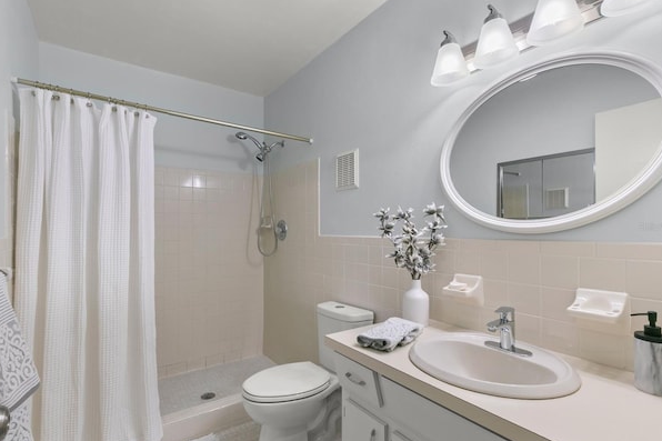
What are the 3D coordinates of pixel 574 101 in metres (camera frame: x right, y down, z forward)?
(0.81, -0.39, 1.08)

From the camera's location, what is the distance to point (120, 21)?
6.09 ft

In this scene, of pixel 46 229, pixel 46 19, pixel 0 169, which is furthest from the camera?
pixel 46 19

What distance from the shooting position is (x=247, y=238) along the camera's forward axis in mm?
2793

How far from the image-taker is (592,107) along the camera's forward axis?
3.43 ft

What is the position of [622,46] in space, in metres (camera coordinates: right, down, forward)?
(0.87, -0.52, 0.98)

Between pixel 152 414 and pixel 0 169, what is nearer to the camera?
pixel 0 169

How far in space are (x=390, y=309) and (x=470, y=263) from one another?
0.50 meters

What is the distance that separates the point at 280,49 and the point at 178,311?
208cm

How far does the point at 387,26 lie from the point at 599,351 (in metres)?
1.70

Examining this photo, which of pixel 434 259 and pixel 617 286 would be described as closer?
pixel 617 286

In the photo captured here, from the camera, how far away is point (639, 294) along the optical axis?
92 centimetres

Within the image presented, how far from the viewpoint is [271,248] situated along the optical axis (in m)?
2.73

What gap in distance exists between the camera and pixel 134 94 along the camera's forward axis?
234cm

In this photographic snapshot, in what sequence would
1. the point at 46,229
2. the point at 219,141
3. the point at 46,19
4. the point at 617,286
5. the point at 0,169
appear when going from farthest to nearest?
1. the point at 219,141
2. the point at 46,19
3. the point at 46,229
4. the point at 0,169
5. the point at 617,286

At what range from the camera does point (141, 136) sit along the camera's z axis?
5.74ft

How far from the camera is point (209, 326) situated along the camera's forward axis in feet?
8.43

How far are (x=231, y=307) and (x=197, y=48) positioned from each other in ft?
6.50

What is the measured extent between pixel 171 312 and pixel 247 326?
0.64 metres

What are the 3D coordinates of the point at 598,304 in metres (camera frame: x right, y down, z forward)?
(0.81, 0.26, 0.97)

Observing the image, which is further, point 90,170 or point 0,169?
point 90,170

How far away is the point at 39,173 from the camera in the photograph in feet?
4.72

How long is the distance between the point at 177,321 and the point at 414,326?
6.50ft
